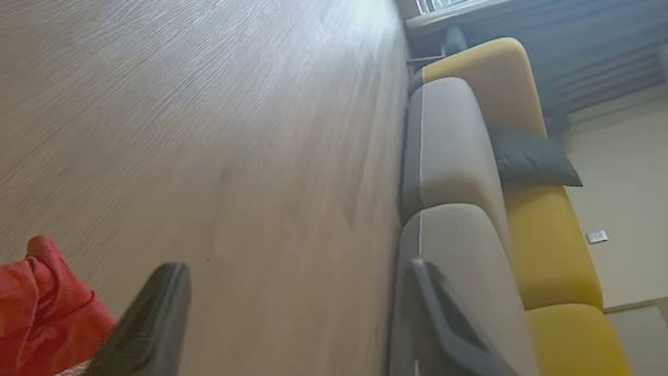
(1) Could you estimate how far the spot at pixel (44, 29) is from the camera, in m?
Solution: 0.681 metres.
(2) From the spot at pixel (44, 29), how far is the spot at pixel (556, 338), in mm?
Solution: 1908 millimetres or so.
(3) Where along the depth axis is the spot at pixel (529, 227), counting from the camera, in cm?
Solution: Roughly 249.4 centimetres from the viewpoint.
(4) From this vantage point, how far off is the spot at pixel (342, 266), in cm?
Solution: Close to 140.6 centimetres.
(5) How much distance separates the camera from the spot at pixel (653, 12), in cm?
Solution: It's roughly 352.9 centimetres from the lens.
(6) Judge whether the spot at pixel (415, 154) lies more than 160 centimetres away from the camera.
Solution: Yes.
